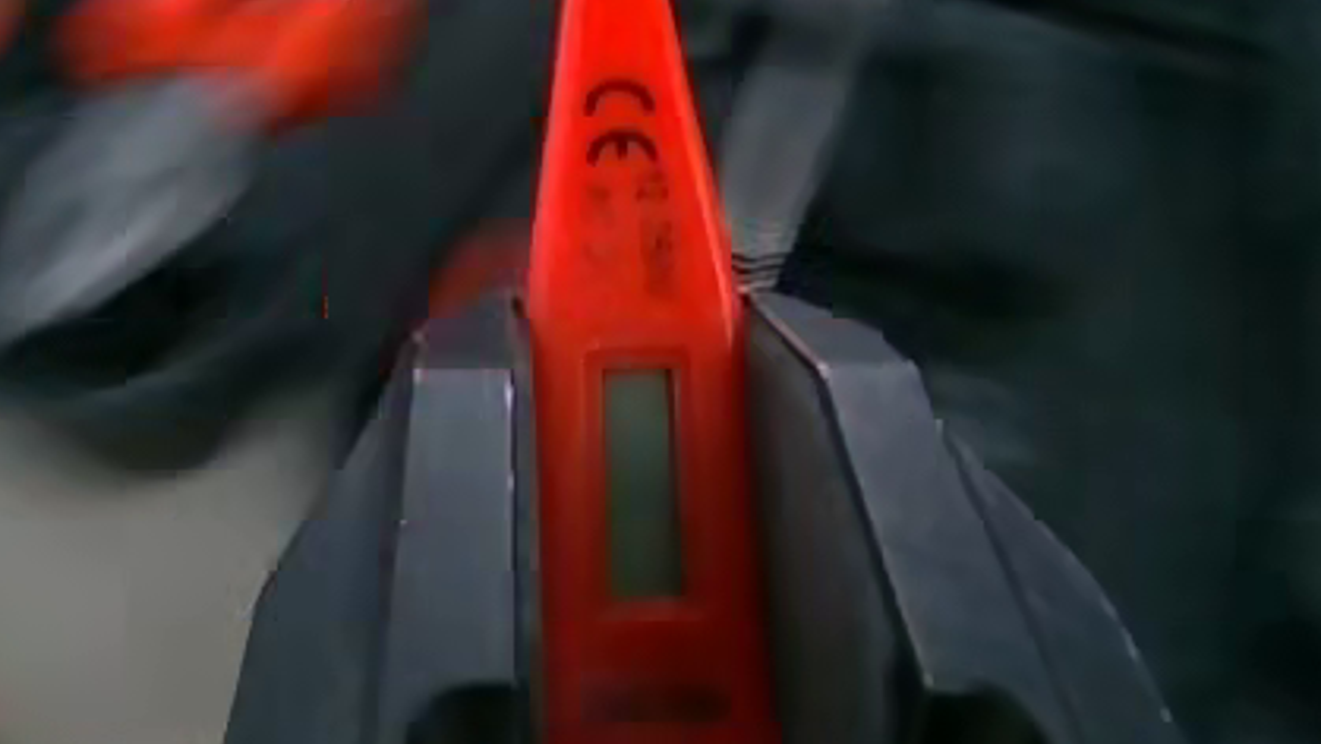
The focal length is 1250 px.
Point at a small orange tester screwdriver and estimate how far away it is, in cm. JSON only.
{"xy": [625, 193], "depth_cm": 9.5}
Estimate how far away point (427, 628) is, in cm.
6.1
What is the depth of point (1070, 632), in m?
0.062
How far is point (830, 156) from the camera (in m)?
0.201
